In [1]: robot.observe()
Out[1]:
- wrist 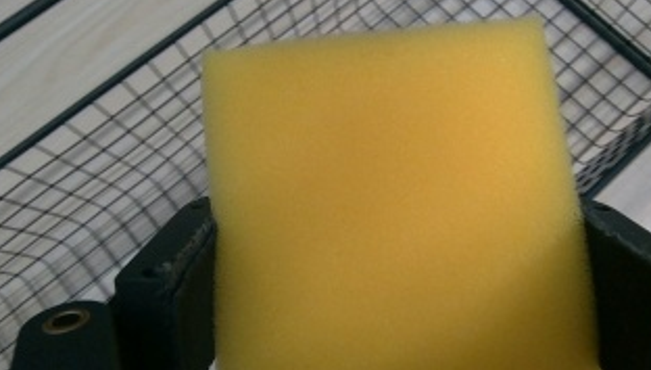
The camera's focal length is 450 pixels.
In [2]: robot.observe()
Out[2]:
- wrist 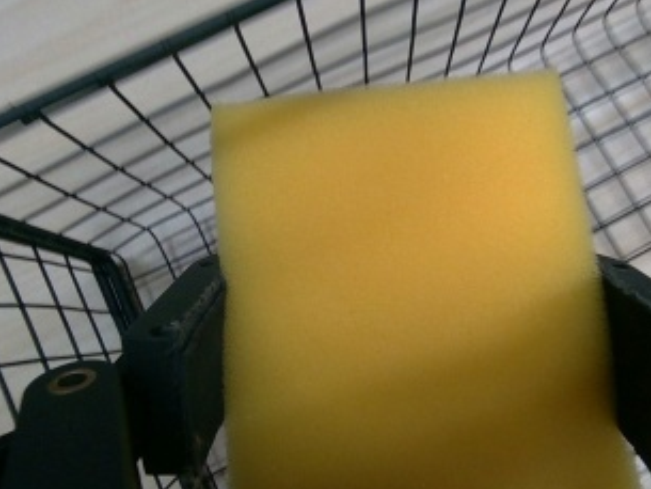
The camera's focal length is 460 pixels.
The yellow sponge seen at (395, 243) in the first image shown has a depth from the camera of 8.1 cm.
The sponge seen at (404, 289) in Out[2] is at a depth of 8.2 cm.
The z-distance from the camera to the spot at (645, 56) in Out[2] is 15.3 cm.
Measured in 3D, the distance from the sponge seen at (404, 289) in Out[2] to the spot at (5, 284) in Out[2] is 14.7 cm.
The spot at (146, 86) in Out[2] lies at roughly 17.3 cm from the camera.
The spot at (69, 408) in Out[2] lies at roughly 6.0 cm from the camera.
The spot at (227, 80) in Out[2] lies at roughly 17.0 cm from the camera.
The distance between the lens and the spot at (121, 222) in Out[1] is 24.1 cm.
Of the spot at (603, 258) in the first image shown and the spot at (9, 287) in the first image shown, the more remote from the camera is the spot at (9, 287) in the first image shown.
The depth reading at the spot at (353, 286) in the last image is 8.3 cm.
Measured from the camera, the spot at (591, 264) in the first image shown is 8.0 cm away.
